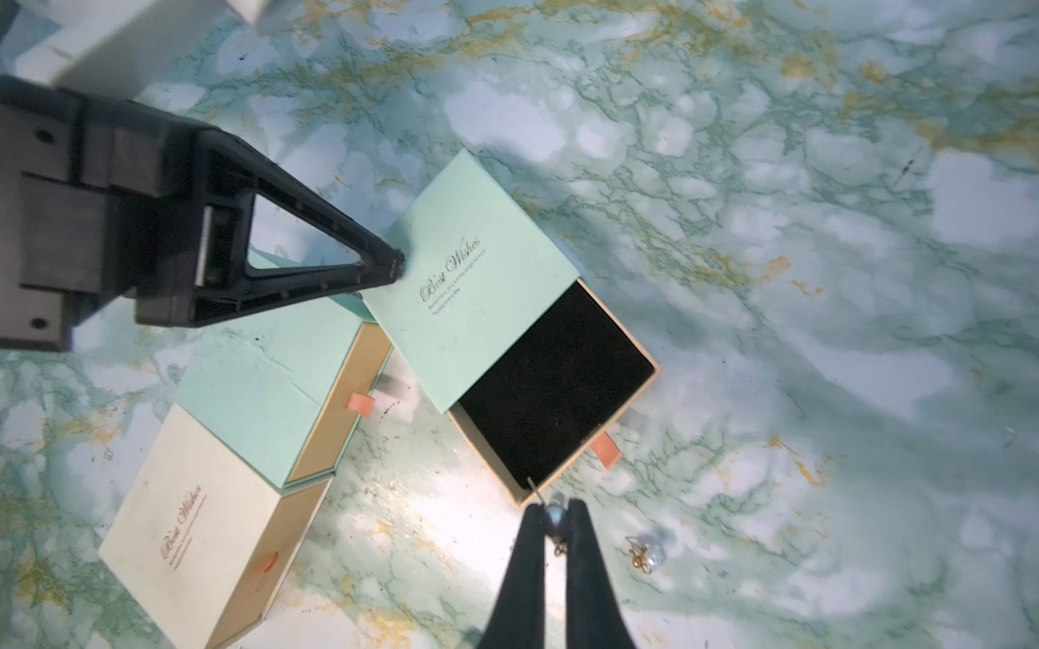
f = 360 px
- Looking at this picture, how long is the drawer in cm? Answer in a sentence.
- I'd guess 8.6 centimetres.
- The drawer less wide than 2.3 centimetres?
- nope
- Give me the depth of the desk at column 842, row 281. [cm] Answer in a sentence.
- Its depth is about 17.4 centimetres.
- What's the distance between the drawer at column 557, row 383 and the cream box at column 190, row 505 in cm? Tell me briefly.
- approx 21.0 centimetres
